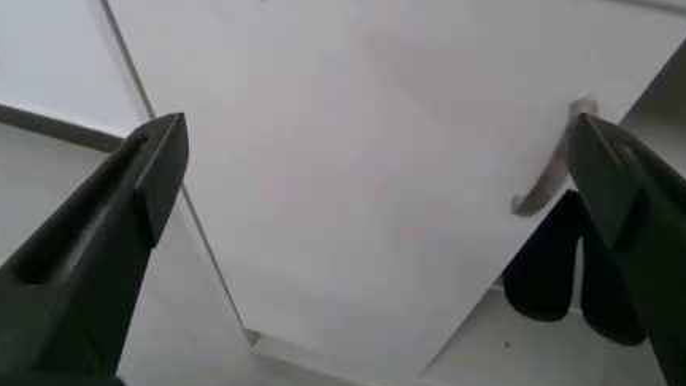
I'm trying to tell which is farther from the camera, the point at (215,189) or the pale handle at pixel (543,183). I'd go with the point at (215,189).
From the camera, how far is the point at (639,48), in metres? It's about 0.231 meters away.
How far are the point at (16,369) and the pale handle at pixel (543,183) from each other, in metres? My estimate is 0.306 meters.
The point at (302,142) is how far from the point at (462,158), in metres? ~0.110 meters
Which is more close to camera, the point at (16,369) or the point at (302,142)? the point at (16,369)
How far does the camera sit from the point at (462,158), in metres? 0.333 meters from the camera.
